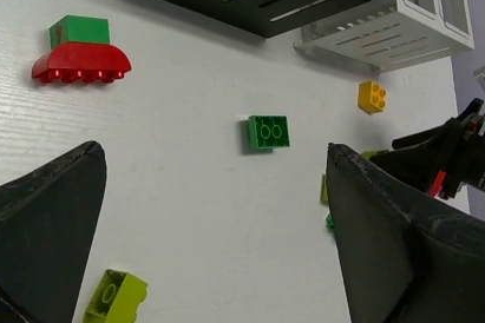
Prompt: Is the small lime plastic brick @ <119, 291> situated within 50 centimeters of the tips of the gripper's fingers, straight-line? Answer yes or no.
Response: Yes.

Prompt: Based on the image, should the gripper go left or right to retreat from the red arched lego @ <72, 61>?
Response: Right.

Prompt: Toward the red arched lego @ <72, 61>, does the small lime plastic brick @ <119, 291> need to move up or down in the image?
Response: Up.

